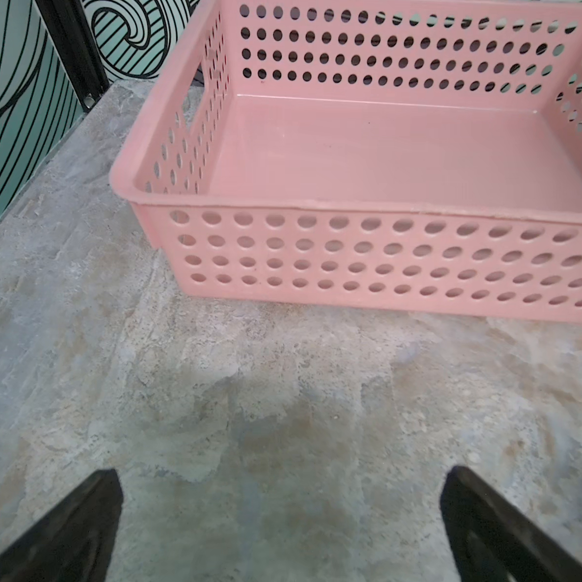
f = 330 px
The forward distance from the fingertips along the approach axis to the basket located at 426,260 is 96 mm.
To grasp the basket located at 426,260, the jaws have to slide right.
